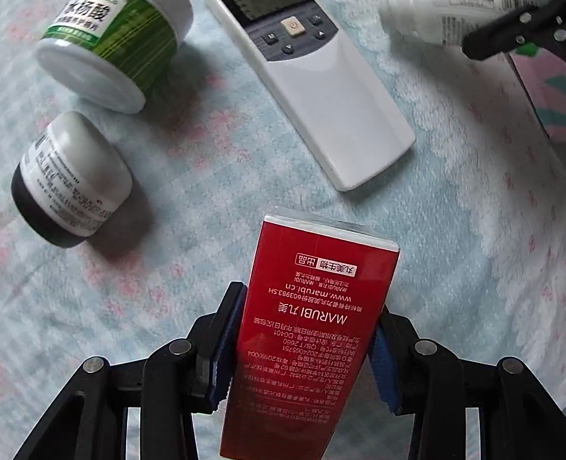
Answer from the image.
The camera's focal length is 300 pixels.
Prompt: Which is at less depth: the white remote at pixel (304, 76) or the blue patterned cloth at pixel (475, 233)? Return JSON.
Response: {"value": "white remote"}

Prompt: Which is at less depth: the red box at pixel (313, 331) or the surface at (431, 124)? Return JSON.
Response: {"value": "red box at pixel (313, 331)"}

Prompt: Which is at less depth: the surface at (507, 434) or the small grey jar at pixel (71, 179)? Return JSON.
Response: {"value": "surface at (507, 434)"}

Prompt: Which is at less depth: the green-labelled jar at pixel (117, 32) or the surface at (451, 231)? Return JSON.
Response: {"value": "green-labelled jar at pixel (117, 32)"}

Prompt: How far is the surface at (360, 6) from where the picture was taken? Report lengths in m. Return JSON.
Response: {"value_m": 0.16}

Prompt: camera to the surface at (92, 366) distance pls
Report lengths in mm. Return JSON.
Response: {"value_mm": 67}

